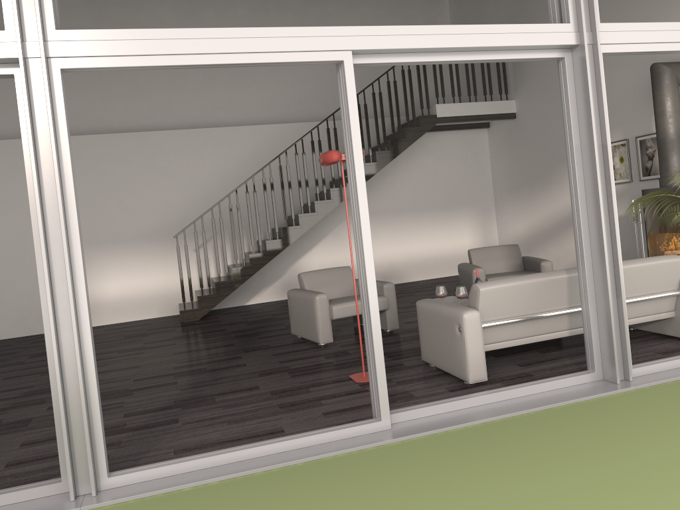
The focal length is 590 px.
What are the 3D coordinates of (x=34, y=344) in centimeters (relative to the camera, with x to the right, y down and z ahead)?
(-419, 154, 809)

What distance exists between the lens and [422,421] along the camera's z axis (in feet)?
11.5

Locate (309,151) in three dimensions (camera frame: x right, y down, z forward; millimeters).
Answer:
(-536, -1397, 10211)

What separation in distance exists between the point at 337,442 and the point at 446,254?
790cm

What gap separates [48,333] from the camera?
9.84 ft

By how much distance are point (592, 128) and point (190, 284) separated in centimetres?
641

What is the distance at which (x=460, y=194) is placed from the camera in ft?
36.1

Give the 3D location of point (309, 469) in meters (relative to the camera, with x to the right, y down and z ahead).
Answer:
(-0.16, 1.22, 3.03)

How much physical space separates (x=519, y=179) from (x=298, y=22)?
5076 millimetres

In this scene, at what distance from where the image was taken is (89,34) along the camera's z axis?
118 inches

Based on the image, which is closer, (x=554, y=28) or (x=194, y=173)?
(x=554, y=28)

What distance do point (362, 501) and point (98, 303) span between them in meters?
7.69

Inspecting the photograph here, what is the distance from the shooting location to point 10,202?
352 inches

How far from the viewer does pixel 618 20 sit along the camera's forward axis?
7751mm

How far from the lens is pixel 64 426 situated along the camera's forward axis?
290 cm

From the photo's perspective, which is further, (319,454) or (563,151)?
(563,151)

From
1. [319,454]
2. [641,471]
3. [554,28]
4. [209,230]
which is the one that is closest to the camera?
[641,471]

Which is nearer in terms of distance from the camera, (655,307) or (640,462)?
(640,462)

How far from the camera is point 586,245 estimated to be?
388 cm

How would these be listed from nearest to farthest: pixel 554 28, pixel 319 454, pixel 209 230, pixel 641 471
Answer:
pixel 641 471 → pixel 319 454 → pixel 554 28 → pixel 209 230

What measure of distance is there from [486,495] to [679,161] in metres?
5.26

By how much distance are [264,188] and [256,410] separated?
5.28m

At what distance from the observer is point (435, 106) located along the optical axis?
32.2ft
